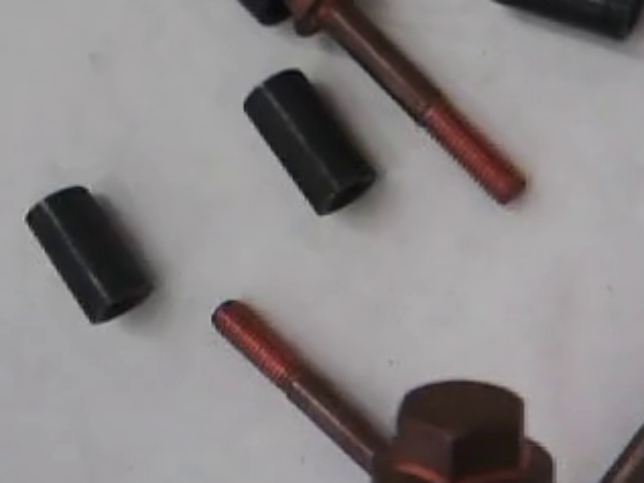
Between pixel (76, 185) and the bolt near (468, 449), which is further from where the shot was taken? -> That would be pixel (76, 185).
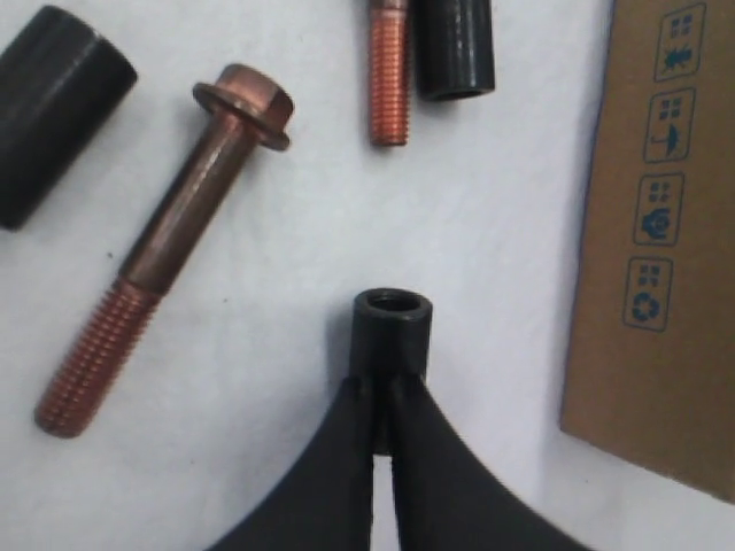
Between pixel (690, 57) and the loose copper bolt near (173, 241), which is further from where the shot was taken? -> That would be pixel (690, 57).
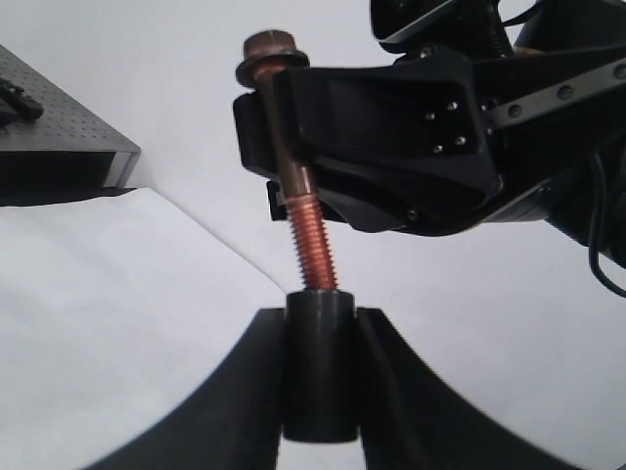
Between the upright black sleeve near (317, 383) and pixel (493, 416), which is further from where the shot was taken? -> That would be pixel (493, 416).
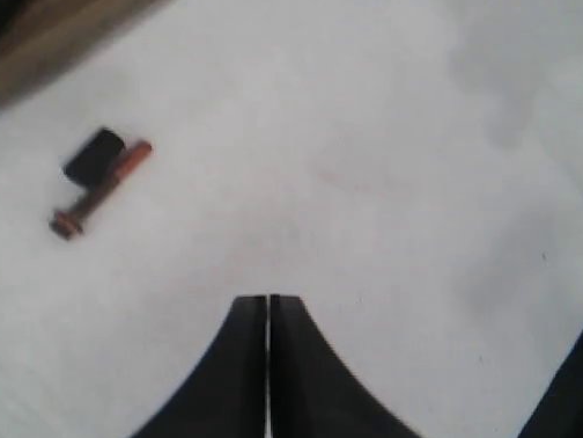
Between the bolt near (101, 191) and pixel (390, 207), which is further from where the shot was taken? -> That would be pixel (390, 207).
